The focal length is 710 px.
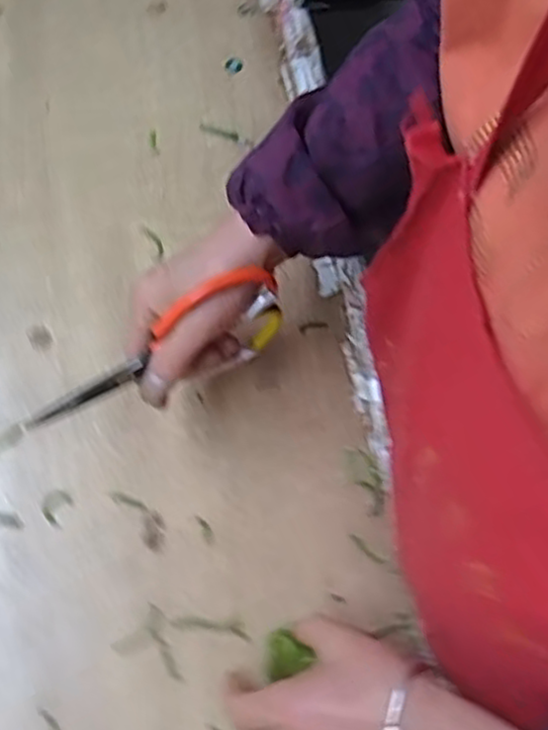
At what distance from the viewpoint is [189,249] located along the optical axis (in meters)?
0.45

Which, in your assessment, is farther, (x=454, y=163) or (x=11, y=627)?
(x=11, y=627)

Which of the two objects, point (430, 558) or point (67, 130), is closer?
point (430, 558)

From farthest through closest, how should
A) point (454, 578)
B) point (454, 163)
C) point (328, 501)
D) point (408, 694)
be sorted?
point (328, 501)
point (408, 694)
point (454, 578)
point (454, 163)

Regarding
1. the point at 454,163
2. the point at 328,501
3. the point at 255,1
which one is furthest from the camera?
the point at 255,1

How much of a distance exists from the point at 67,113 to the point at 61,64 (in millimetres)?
54

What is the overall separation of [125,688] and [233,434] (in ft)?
0.62

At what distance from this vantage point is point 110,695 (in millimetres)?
466

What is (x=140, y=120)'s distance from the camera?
2.044 feet

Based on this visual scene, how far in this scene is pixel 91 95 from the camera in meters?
0.63

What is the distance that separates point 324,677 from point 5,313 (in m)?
0.35

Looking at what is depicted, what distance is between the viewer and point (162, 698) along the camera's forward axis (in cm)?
47.1

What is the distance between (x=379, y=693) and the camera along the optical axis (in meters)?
0.40

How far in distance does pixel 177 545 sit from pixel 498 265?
0.33 m

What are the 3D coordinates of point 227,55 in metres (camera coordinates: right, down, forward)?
(-0.046, -0.293, 0.664)

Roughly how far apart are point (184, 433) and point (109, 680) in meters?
0.17

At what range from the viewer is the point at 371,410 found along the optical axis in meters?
0.55

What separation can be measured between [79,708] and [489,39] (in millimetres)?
446

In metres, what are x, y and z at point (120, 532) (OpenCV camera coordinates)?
(-0.111, 0.120, 0.505)

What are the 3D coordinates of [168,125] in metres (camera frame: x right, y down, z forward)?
(-0.095, -0.216, 0.625)

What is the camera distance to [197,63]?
656 millimetres

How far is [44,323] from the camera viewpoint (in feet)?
1.82

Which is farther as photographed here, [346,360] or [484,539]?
[346,360]
